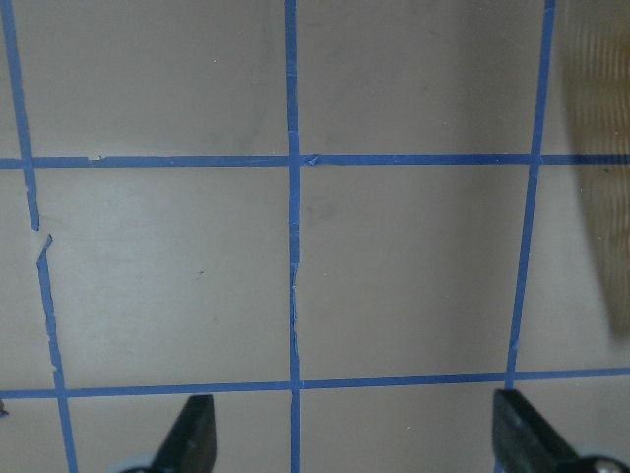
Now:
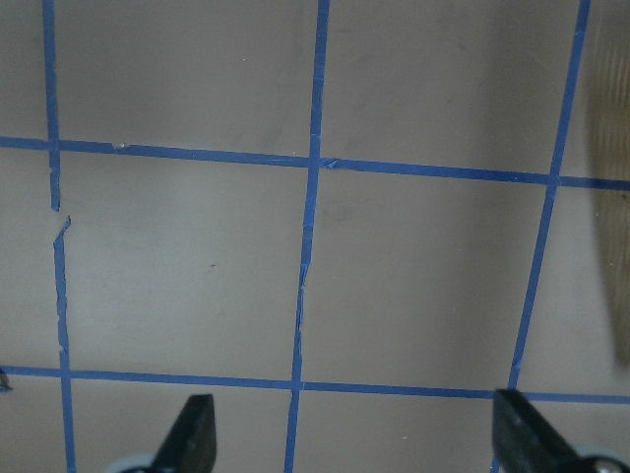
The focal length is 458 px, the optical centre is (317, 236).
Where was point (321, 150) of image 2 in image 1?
[300, 147]
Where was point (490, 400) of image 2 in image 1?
[491, 385]
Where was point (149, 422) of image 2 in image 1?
[150, 434]
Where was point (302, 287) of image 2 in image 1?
[294, 286]
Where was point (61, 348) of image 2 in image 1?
[54, 368]
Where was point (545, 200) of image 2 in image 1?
[529, 180]
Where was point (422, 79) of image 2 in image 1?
[396, 67]
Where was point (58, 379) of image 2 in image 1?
[55, 400]
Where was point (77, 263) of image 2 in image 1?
[63, 281]
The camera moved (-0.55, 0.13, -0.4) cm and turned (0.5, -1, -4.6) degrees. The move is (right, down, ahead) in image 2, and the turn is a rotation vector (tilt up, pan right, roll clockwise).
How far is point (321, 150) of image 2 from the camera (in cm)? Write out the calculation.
In image 1: (300, 147)
Lens distortion: small
Corrected for the turn = (300, 147) rotated by (-0.5, 1, 4.6) degrees = (315, 150)
Disparity in x = 315 - 321 = -6 px, too small to triangulate
Depth by eye ≈ 44.1 cm
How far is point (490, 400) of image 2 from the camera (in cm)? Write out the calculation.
In image 1: (491, 385)
Lens distortion: small
Corrected for the turn = (491, 385) rotated by (-0.5, 1, 4.6) degrees = (488, 404)
Disparity in y = 404 - 400 = 4 px, too small to triangulate
Depth by eye ≈ 51.2 cm
